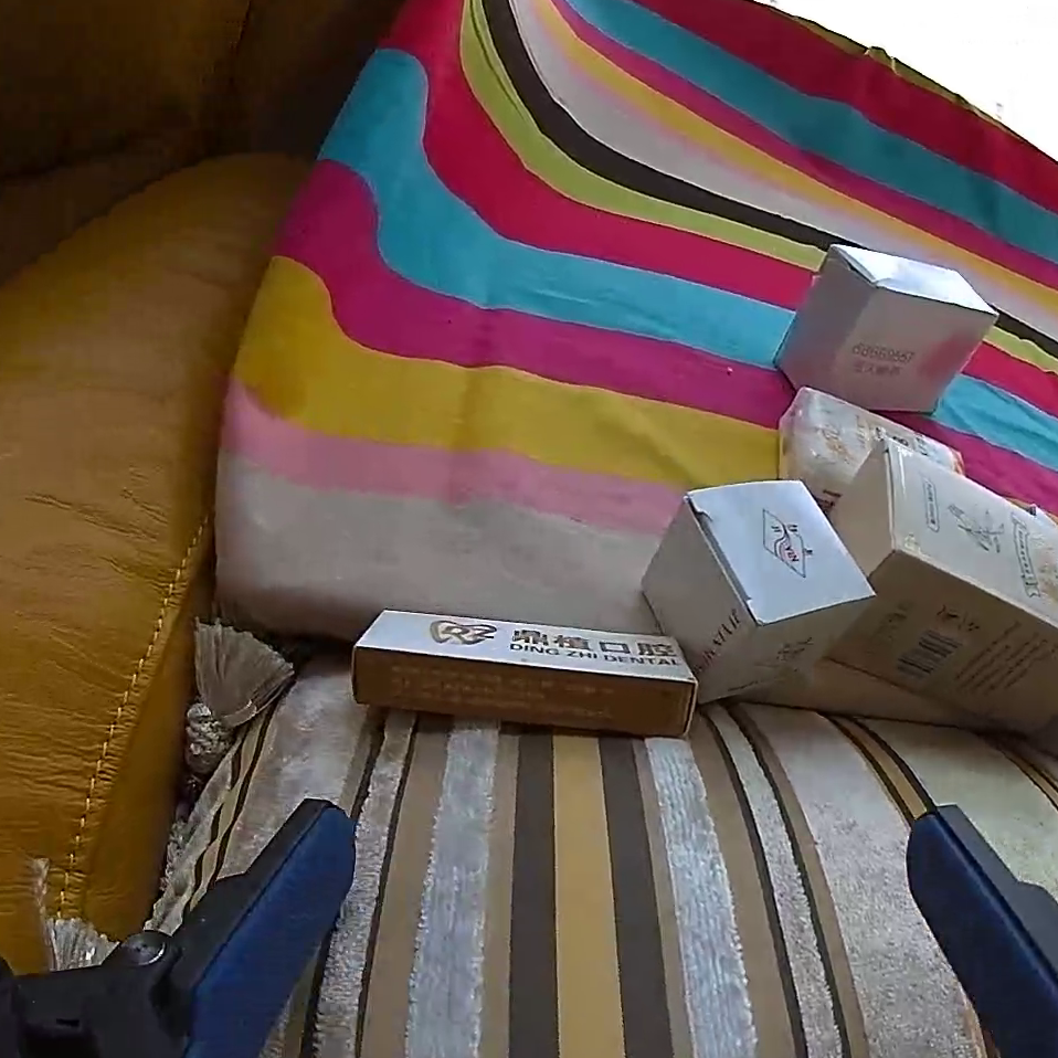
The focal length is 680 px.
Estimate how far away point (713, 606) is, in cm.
16.3
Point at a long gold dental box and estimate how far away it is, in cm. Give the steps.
Location: (524, 673)
Endpoints: (351, 656), (696, 691)
Size in the image = sqrt((696 - 351)**2 + (691 - 656)**2) = 347 px
True size ~ 7.8 cm
Distance = focal length * true size / size in the image = 680 * 7.8 / 347 = 15.3 cm
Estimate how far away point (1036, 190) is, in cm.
53.2
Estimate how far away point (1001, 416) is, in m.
0.34
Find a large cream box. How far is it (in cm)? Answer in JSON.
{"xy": [982, 585], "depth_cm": 16.6}
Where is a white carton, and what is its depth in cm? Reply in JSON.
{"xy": [751, 585], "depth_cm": 15.4}
